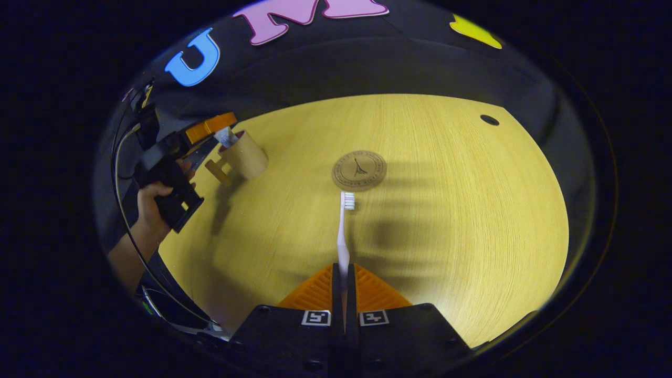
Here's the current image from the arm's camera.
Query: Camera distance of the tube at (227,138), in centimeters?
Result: Close to 28.6 centimeters.
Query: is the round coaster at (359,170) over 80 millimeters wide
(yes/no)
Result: Yes
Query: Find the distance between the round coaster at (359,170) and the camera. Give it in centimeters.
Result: Approximately 29.3 centimeters.
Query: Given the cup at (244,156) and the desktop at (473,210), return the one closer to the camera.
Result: Looks like the desktop.
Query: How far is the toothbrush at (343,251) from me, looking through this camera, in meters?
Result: 0.151 meters from the camera.
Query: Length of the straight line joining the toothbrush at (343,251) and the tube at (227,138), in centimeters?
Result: Straight line: 34.0 centimeters.
